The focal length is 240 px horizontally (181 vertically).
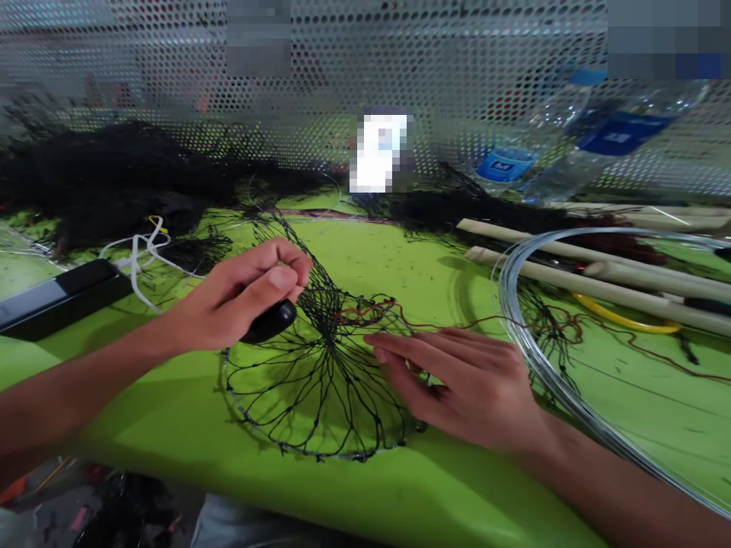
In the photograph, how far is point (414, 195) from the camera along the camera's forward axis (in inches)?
19.52

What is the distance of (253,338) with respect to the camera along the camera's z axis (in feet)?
0.463

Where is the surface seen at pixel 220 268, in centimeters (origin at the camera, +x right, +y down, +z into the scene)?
(-8.6, -0.5, 13.0)

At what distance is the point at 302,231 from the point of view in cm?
40.1

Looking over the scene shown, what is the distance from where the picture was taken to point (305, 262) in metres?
0.150

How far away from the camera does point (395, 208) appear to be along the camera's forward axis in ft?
1.570

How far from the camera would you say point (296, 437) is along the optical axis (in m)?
0.194

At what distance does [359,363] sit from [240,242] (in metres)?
0.291

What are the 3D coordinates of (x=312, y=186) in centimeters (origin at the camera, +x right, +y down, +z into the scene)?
(-10.7, -24.3, 49.6)

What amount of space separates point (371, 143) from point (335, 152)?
0.279 m

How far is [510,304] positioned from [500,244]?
164 mm

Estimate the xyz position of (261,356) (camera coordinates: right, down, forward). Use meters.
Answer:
(-0.105, 0.115, 0.235)

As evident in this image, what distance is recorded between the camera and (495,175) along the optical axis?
488 mm

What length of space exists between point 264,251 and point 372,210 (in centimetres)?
36.3

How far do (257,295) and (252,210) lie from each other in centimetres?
36.6

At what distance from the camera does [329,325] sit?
9.34 inches

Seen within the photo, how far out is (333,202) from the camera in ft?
1.554
